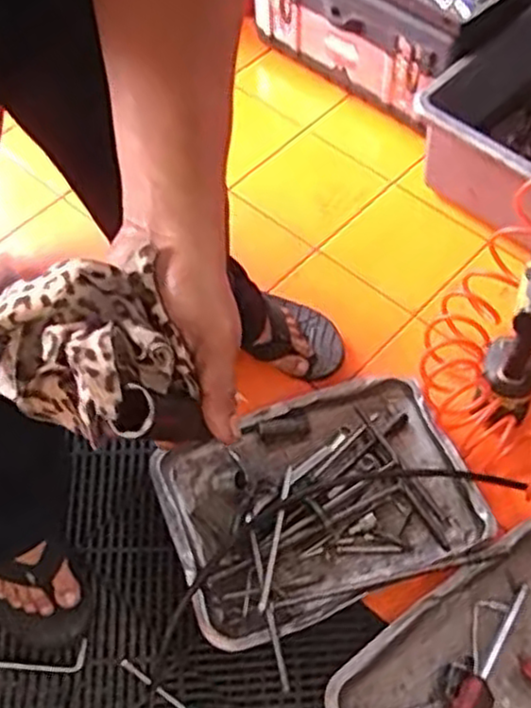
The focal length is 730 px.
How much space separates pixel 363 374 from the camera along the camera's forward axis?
105.8 cm

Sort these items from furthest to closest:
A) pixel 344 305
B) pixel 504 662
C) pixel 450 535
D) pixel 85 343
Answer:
1. pixel 344 305
2. pixel 450 535
3. pixel 504 662
4. pixel 85 343

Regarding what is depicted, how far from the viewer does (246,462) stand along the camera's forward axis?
988mm

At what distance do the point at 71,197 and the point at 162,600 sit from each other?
0.73 m

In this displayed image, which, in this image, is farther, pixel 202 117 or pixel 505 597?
pixel 505 597

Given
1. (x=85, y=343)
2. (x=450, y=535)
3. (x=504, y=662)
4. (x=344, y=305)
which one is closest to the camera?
(x=85, y=343)

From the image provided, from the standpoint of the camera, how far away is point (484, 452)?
968 millimetres

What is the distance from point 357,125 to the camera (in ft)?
4.60

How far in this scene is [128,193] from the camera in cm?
42.5

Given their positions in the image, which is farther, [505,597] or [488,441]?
[488,441]

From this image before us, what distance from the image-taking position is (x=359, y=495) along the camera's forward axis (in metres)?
0.96

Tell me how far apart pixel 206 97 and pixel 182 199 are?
53 mm

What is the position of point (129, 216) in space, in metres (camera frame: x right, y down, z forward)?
(-0.076, -0.075, 0.426)

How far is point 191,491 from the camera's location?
96.8 cm

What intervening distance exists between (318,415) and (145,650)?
391 mm

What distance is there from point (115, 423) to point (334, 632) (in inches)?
24.25

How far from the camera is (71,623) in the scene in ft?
2.80

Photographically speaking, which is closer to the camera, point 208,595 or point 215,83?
point 215,83

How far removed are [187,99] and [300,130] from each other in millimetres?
1074

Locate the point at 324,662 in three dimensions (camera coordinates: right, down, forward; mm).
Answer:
(72, 379, 855)

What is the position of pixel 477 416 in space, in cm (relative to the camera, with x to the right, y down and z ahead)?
(29.2, 8.7, 99.0)

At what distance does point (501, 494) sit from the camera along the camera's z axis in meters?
0.96

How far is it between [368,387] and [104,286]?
70.4 cm
